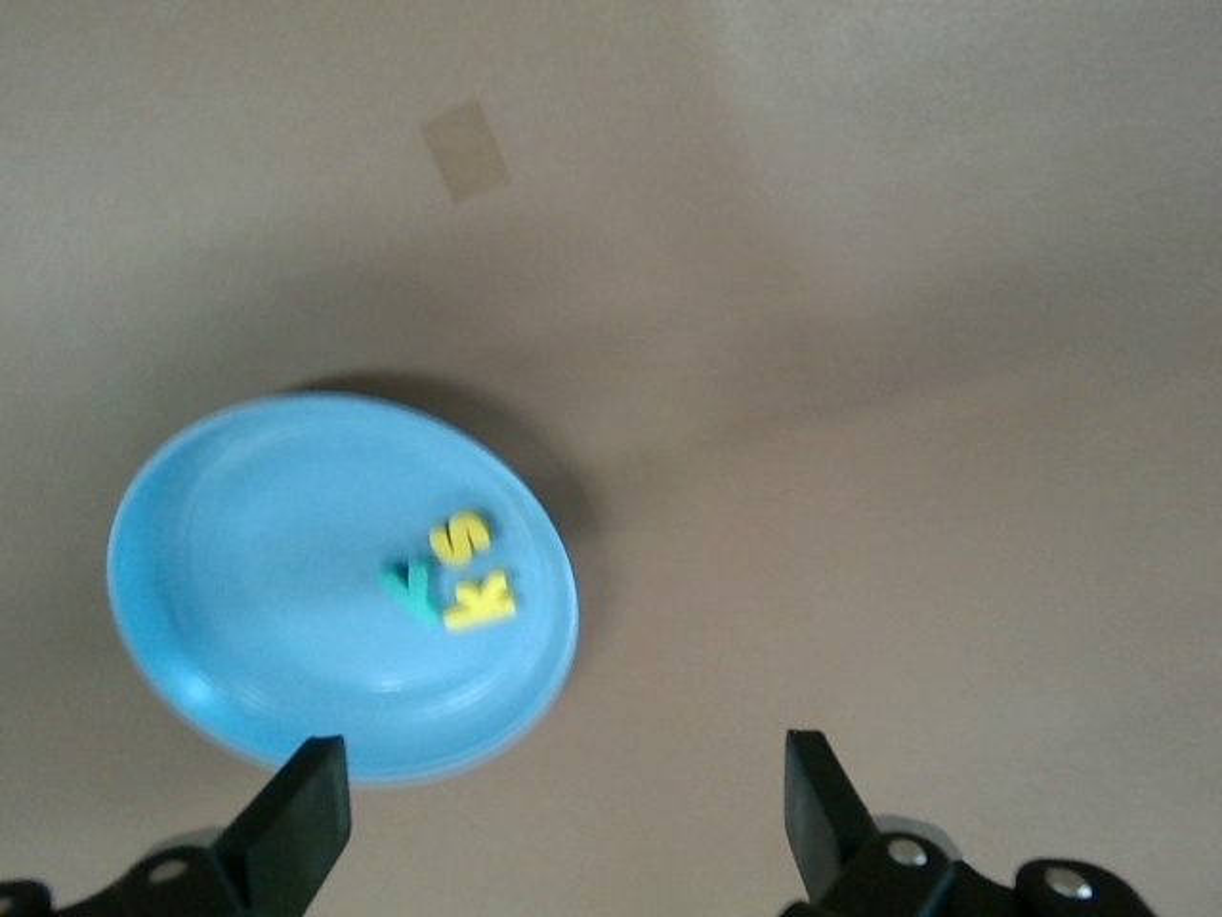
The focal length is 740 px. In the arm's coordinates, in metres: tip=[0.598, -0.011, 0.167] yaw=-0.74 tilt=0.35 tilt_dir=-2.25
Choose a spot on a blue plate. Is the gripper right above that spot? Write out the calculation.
Blue plate: at (249, 572)
Where the gripper would land: (581, 442)
Gap right in the image ≈ -0.153 m
Gap up in the image ≈ -0.056 m
Image right, in the arm's axes = (cos(yaw), sin(yaw)) = (cos(-0.74), sin(-0.74)) = (0.738, -0.674)
Image up, in the arm's axes = (-sin(yaw), cos(yaw)) = (0.674, 0.738)
Move = gap right × image right + gap up × image up = -0.153 × (0.738, -0.674) + (-0.056) × (0.674, 0.738) = (-0.151, 0.062) m
New position = tip + move = (0.598, -0.011) + (-0.151, 0.062) = (0.447, 0.051) m
Distance to move = √((-0.151)² + 0.062²) = 0.163 m
Lined up (within 0.02 m)? 0.163 ≥ 0.02, so no
